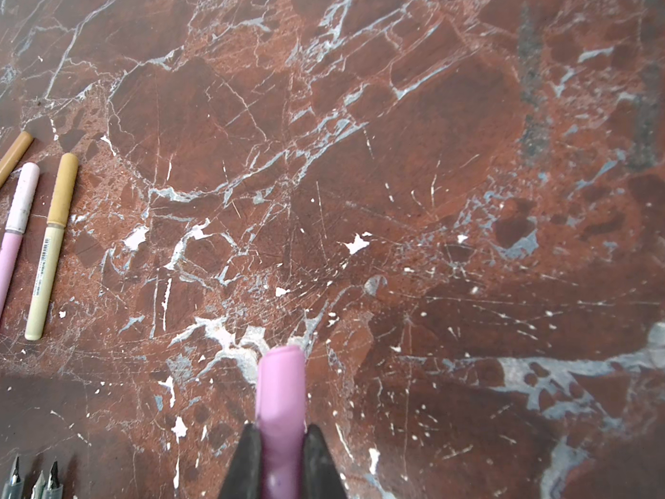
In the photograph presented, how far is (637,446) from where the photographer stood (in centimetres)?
14.6

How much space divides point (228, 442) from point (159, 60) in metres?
0.280

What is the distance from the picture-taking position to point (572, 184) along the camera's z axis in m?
0.176

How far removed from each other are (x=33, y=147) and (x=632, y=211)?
42.8cm

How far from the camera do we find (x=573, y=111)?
18.6 cm

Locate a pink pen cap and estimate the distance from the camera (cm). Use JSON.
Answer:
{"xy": [281, 388], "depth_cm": 8.7}

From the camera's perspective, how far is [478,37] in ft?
0.677

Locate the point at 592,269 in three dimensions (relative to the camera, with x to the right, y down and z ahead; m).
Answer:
(0.112, 0.008, 0.165)

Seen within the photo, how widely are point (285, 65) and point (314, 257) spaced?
13.5cm

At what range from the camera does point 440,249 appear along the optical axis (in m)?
0.178

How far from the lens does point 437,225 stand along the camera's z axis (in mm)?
181

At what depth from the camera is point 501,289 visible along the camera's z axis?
168mm

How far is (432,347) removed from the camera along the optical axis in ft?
0.544

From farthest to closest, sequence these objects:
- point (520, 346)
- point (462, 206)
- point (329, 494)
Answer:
point (462, 206)
point (520, 346)
point (329, 494)

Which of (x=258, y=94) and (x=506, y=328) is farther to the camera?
(x=258, y=94)

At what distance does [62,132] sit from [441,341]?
13.42 inches

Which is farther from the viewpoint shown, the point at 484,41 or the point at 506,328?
the point at 484,41

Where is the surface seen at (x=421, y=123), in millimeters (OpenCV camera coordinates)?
(49, -67, 198)
